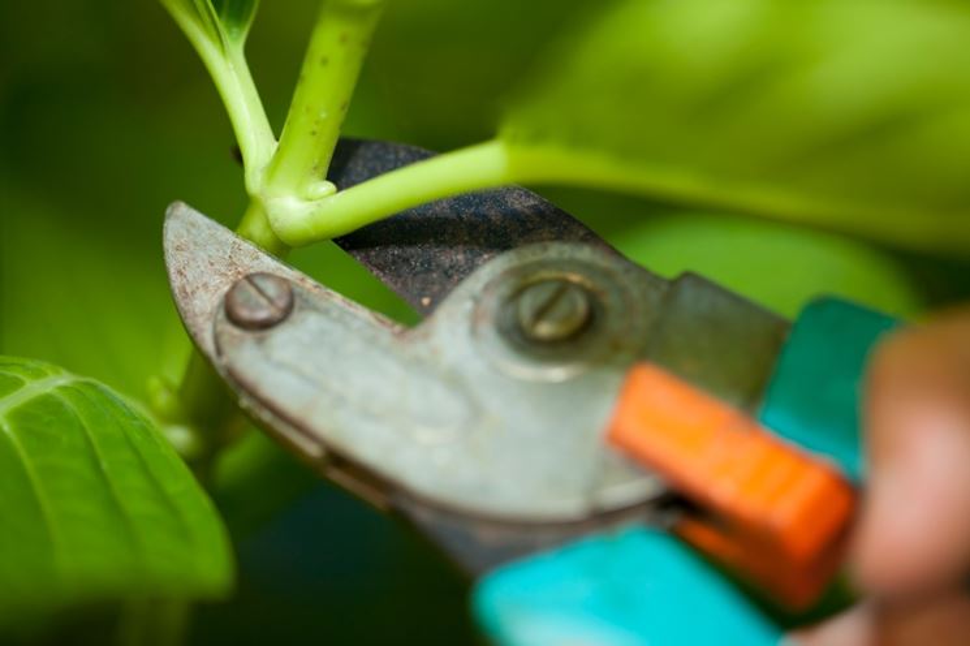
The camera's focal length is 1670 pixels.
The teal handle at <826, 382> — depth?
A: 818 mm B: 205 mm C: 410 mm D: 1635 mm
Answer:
B
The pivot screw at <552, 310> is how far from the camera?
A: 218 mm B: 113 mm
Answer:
A
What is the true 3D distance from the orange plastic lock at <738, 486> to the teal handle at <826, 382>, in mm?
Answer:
21 mm
